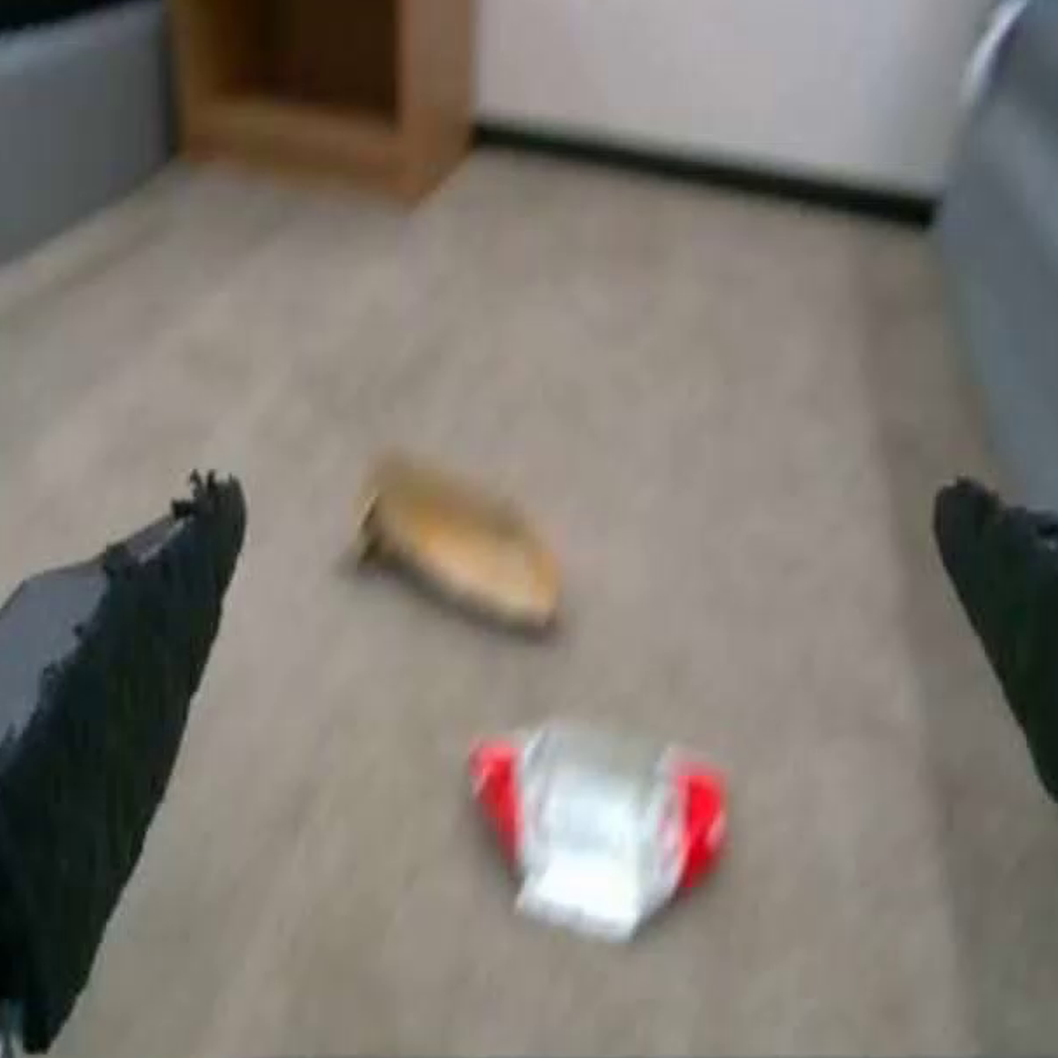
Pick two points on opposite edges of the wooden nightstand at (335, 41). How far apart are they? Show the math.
Physical size ≈ 47.4 cm
Endpoints: (175, 41), (471, 41)
Apparent size = 471 − 175 = 296 px
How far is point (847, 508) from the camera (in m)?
0.821
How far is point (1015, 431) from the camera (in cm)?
79.7
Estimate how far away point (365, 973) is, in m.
0.457
